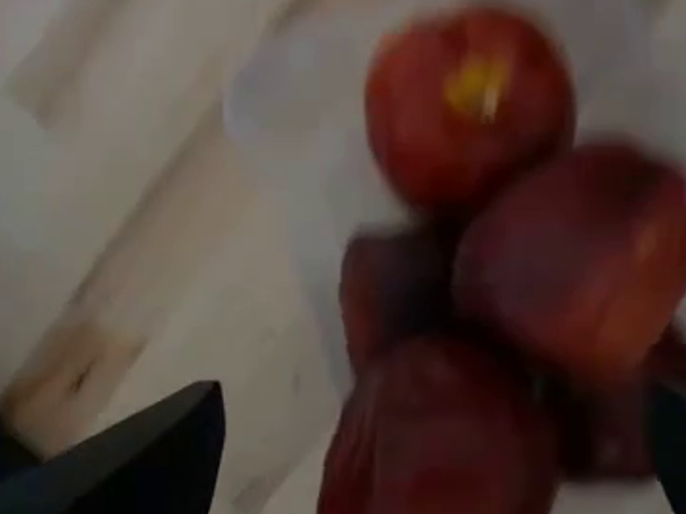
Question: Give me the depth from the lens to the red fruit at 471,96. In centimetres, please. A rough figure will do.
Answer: 20

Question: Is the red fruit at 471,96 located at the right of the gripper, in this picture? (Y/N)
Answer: Y

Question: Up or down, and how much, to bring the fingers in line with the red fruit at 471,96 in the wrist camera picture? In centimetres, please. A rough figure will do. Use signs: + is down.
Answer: -5

